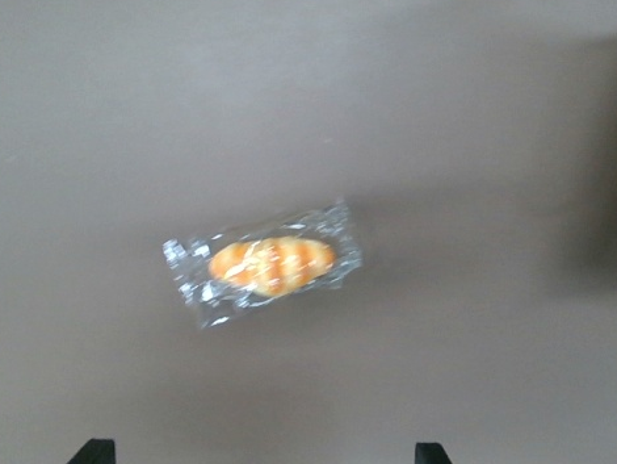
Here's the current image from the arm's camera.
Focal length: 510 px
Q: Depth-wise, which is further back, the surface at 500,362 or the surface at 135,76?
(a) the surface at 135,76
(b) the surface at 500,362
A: (b) the surface at 500,362
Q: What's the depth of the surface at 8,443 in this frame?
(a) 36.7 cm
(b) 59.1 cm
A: (b) 59.1 cm
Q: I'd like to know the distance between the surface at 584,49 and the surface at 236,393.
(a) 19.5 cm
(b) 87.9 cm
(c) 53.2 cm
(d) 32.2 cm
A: (c) 53.2 cm
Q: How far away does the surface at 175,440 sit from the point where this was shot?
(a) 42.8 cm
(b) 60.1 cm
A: (b) 60.1 cm
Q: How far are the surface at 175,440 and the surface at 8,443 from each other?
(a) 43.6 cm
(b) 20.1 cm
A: (b) 20.1 cm
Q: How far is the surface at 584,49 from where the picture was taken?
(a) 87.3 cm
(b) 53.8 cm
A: (b) 53.8 cm
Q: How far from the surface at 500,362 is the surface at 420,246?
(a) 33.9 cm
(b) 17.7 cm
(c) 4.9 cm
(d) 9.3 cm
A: (b) 17.7 cm
